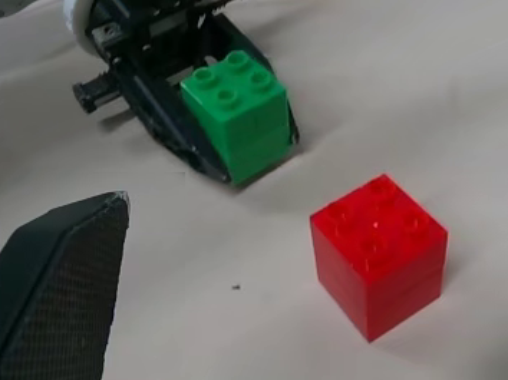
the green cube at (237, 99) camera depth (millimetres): 211
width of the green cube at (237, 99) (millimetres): 35
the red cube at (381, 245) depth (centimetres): 17
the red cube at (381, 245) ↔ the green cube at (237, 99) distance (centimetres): 8
